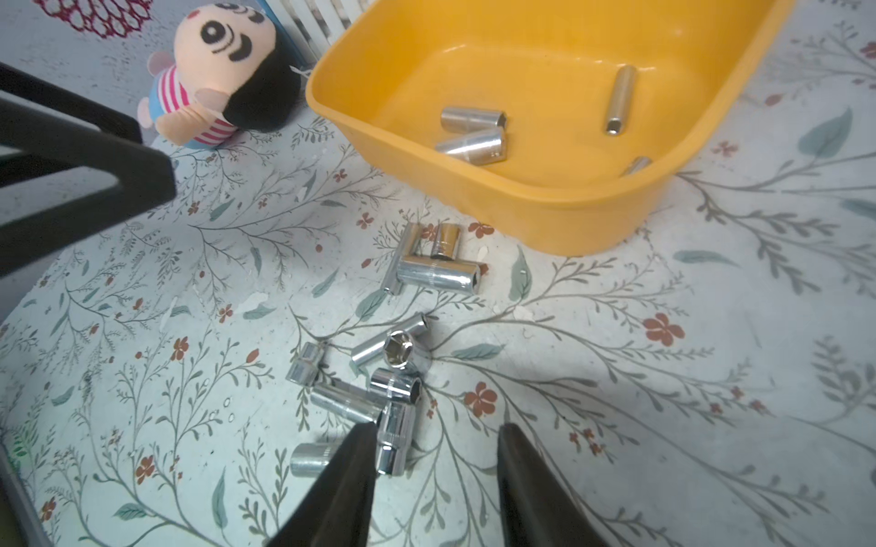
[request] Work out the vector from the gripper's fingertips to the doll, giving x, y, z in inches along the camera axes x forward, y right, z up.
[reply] (7.4, -7.7, 8.2)
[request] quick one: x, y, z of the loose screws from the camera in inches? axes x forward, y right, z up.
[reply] (7.0, 0.0, -0.1)
